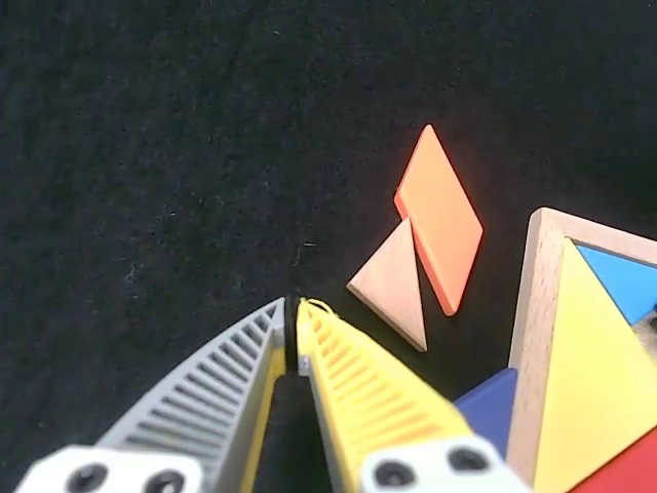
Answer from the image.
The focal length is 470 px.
- the tan triangle seen at (395, 292) camera distance (metres): 0.162
- point (654, 273) camera distance (metres): 0.177
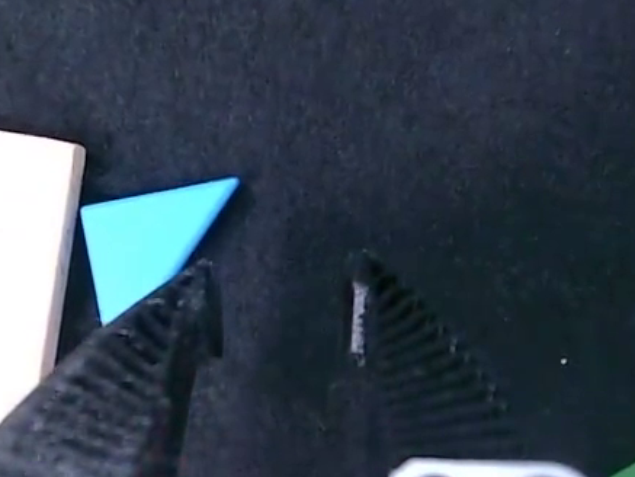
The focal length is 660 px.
- the light blue triangle seen at (153, 236) camera distance (metres): 0.140
- point (286, 26) camera distance (metres): 0.150
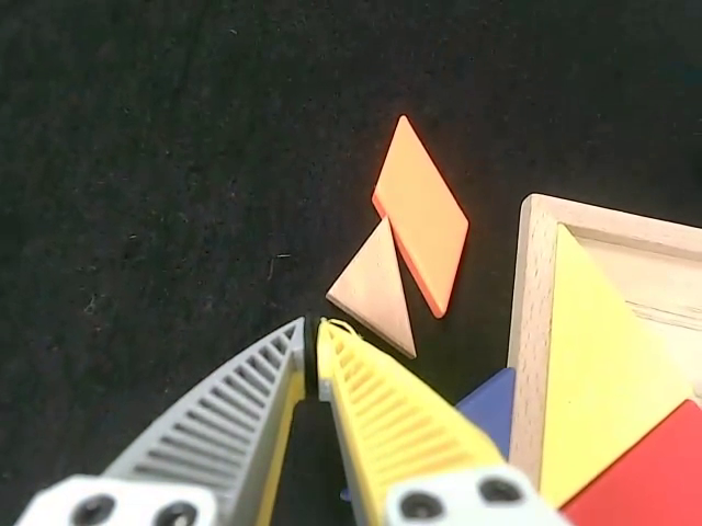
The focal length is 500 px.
- point (34, 63) camera distance (metres): 0.185
- the tan triangle seen at (376, 290) camera distance (metres): 0.162
